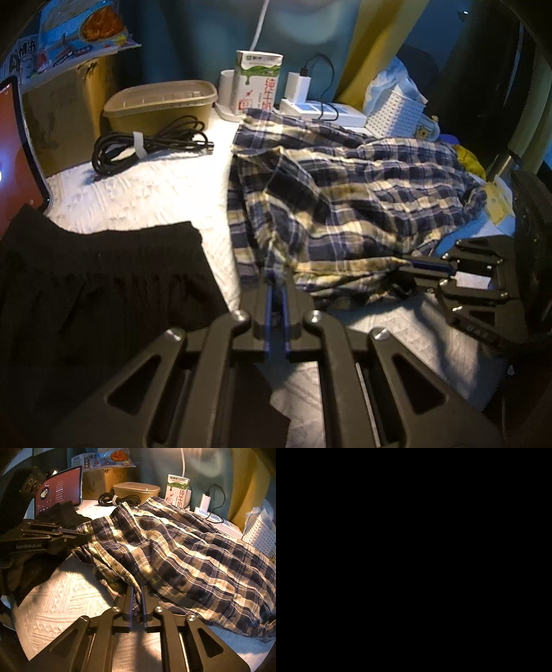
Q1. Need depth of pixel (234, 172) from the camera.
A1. approx. 0.217 m

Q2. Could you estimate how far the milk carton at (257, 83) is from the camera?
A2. approx. 0.273 m

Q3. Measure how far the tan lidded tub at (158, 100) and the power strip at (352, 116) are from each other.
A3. approx. 0.354 m

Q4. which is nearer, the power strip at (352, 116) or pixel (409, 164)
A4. pixel (409, 164)

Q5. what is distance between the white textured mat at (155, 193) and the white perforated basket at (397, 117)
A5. approx. 0.431 m

